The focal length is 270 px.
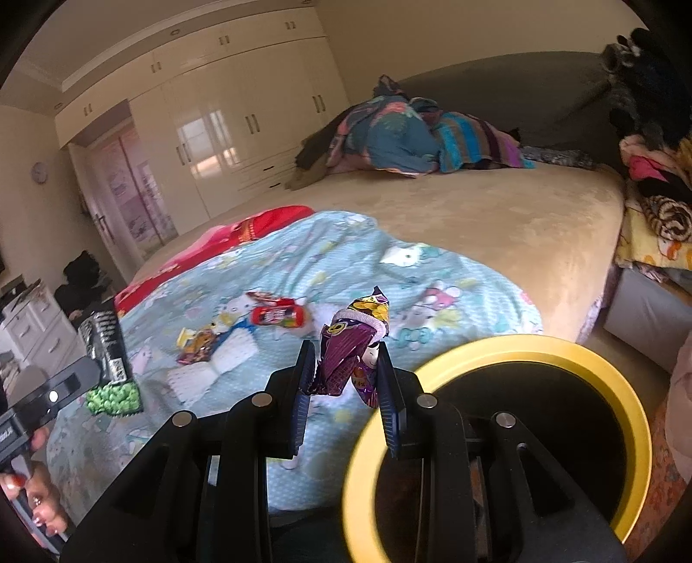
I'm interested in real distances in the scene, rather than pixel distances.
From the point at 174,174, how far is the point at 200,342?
8.806 ft

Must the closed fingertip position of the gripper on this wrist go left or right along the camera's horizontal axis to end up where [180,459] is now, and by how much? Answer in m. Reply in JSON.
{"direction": "left", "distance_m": 0.043}

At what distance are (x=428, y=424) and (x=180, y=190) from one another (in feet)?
9.845

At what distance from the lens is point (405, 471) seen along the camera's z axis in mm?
176

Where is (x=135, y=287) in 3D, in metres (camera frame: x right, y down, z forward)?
(-0.814, 0.013, 0.799)

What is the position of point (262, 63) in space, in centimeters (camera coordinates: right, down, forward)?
(-89.9, -243.6, 206.7)

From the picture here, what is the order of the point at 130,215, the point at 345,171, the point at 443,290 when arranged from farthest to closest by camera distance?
the point at 130,215
the point at 345,171
the point at 443,290

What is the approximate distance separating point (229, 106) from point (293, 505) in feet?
10.141

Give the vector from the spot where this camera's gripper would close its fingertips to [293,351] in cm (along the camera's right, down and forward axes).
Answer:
(-6.6, 4.8, 19.4)

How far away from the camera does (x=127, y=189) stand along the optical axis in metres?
2.462

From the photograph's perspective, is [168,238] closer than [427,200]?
No

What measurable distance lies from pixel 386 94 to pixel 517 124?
992mm

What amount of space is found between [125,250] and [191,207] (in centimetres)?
110.7

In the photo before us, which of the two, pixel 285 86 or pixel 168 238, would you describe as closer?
pixel 285 86

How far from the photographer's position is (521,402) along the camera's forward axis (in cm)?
19.2

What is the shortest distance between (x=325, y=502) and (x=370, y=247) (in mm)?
418

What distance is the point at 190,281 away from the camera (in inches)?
24.64

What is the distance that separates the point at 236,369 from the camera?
1.042 ft

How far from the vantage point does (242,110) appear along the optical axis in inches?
87.95

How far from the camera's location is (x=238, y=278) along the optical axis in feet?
1.849

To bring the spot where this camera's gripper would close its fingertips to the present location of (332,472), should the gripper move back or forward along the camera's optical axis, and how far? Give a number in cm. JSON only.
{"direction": "forward", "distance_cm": 6.9}

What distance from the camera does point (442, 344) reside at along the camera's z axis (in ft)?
0.872

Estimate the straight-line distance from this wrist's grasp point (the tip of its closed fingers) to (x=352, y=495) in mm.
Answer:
118

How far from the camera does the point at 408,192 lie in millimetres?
870

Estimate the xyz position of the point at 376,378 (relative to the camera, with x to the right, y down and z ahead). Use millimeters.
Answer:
(13, 38, 102)

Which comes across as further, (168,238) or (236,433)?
(168,238)

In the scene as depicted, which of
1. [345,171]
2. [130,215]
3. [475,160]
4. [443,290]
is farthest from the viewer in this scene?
[130,215]
